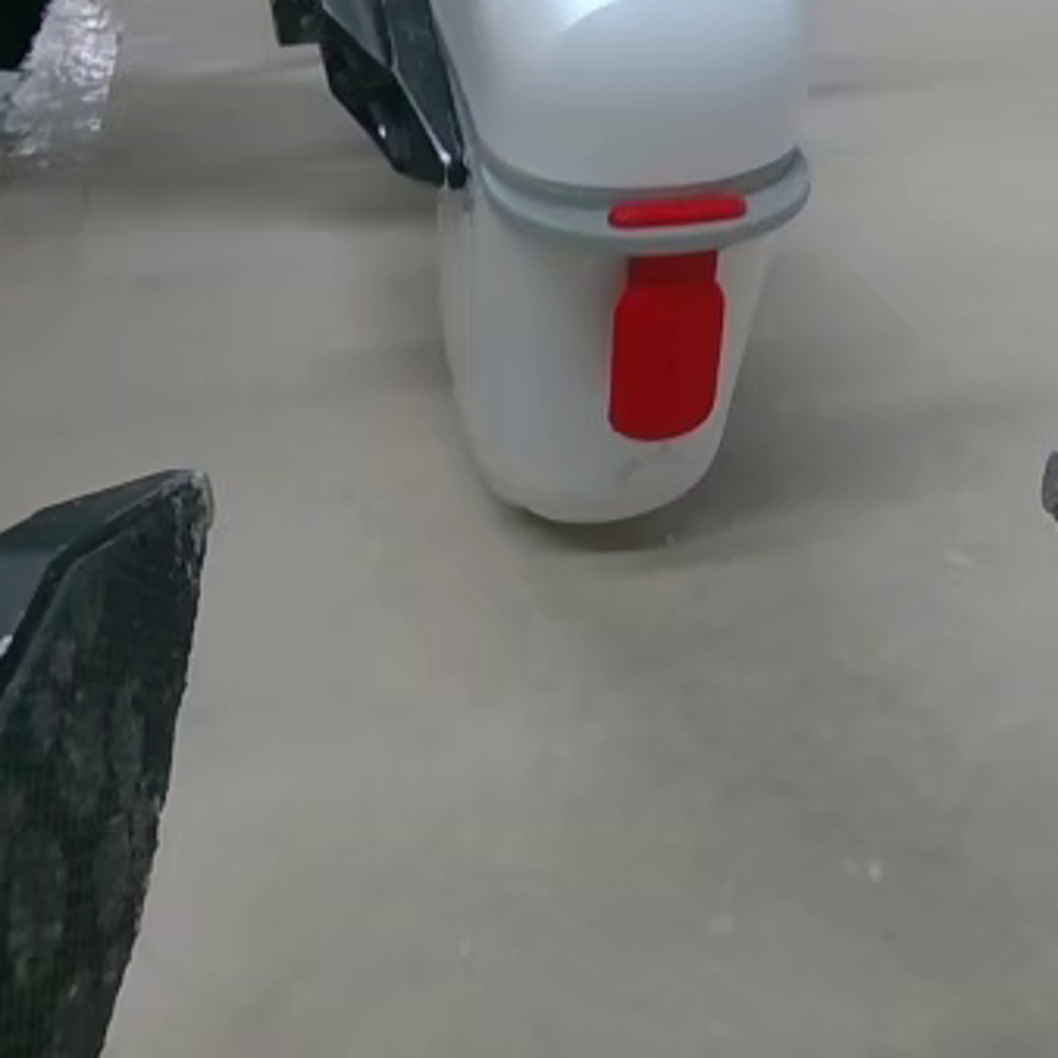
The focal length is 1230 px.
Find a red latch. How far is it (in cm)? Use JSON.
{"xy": [674, 339], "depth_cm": 15.9}
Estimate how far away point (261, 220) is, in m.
0.283
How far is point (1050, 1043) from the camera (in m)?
0.133
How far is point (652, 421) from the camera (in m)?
0.165
